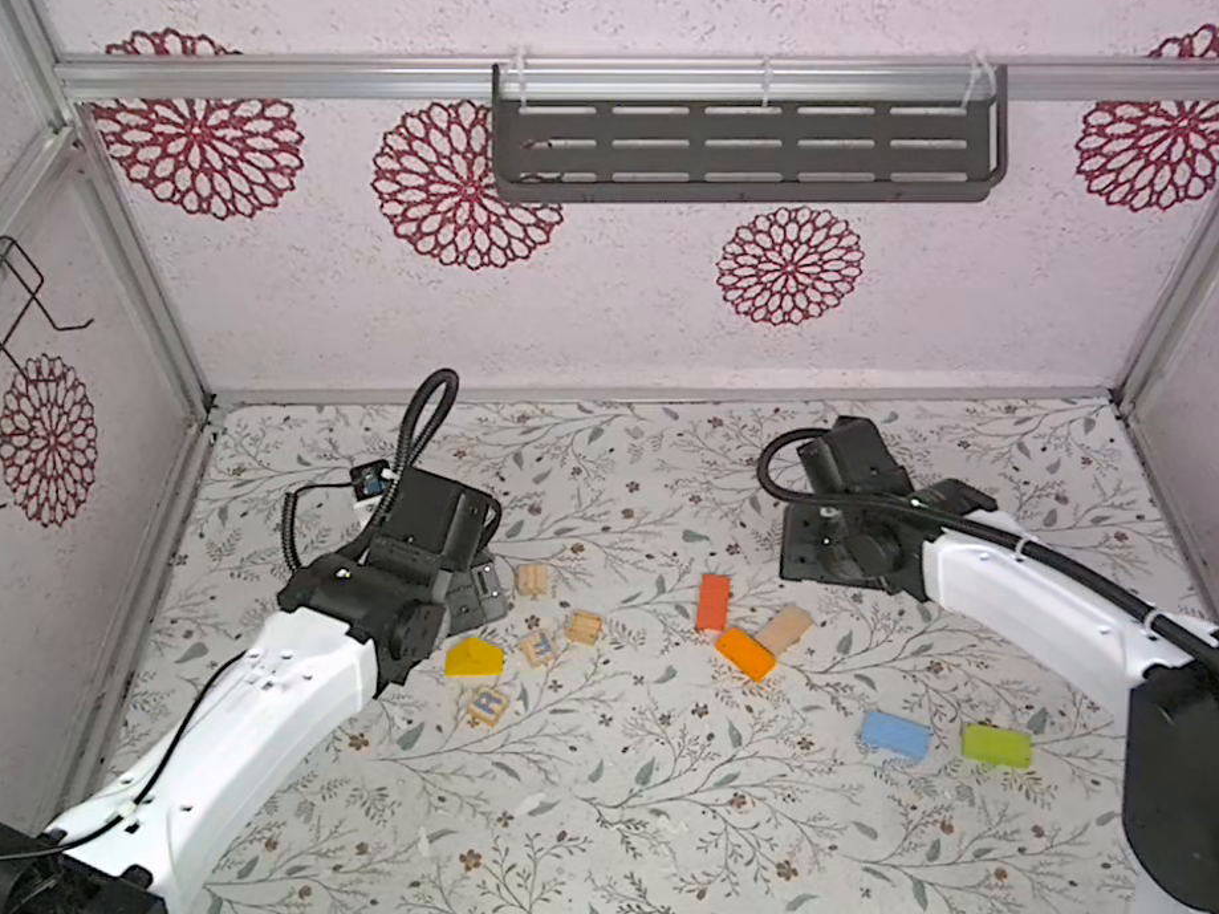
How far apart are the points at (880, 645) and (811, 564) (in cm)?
22.1
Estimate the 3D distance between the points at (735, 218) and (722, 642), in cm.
47.0
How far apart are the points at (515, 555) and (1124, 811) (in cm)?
68.6
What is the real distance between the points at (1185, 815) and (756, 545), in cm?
63.1
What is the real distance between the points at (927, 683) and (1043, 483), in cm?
32.2
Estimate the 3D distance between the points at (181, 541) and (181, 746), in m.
0.703
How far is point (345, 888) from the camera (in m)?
0.860
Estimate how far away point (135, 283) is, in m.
1.113
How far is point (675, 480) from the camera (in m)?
1.155
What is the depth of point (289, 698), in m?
0.520
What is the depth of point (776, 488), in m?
0.768
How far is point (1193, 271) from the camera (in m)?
1.119
